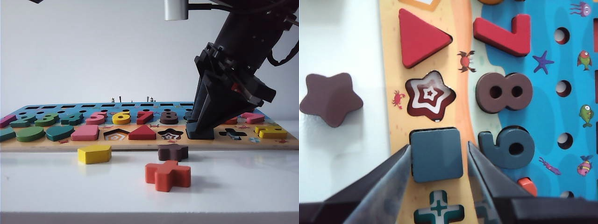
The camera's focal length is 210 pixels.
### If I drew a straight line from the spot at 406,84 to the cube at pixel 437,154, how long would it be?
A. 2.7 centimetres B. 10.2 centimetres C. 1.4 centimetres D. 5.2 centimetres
D.

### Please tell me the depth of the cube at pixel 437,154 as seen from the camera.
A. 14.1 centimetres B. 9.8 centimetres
A.

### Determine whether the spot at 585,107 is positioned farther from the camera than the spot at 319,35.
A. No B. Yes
B.

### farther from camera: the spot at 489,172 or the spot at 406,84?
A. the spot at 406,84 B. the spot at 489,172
A.

